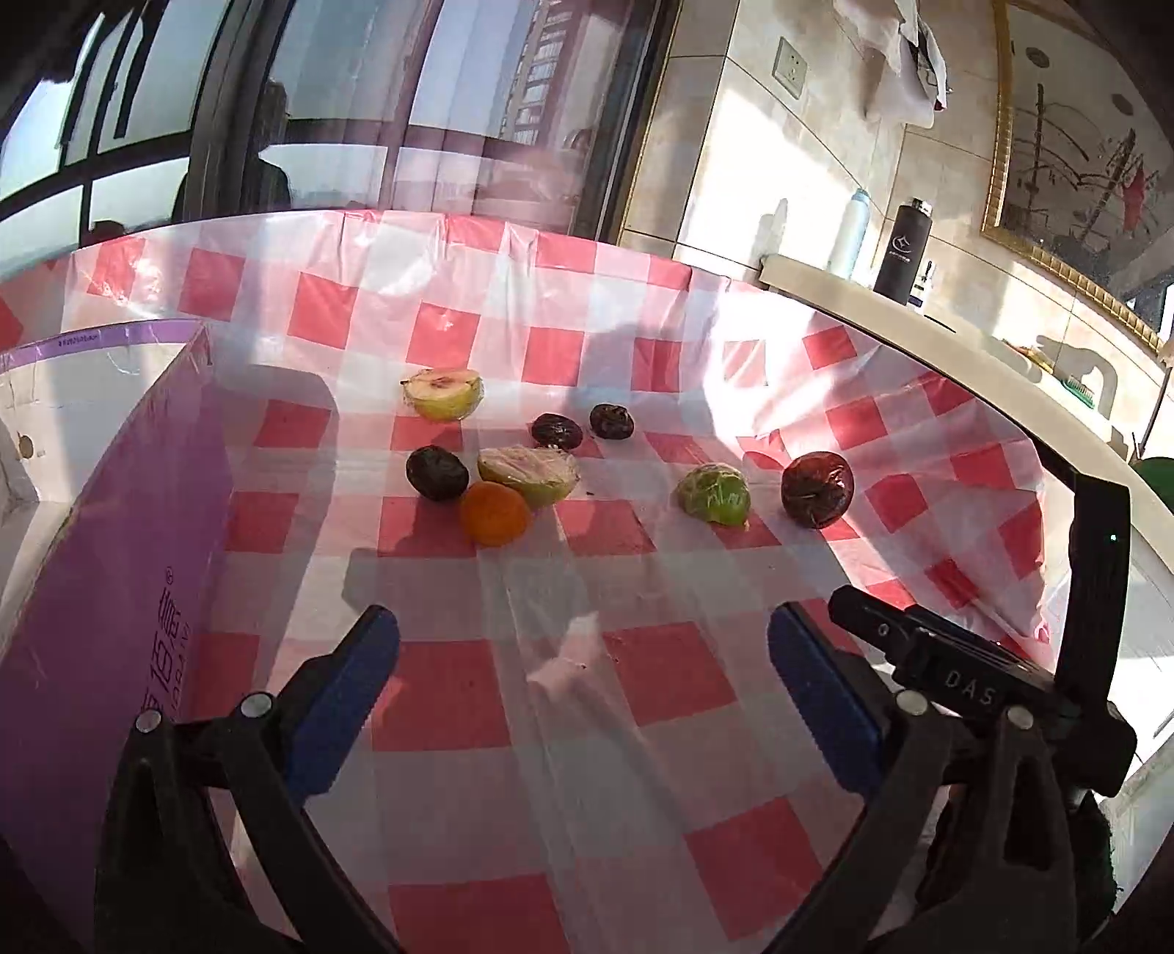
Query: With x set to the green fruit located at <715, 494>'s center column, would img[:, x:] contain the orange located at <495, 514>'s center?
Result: no
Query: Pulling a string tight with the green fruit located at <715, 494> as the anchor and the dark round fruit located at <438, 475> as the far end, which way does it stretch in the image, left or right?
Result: left
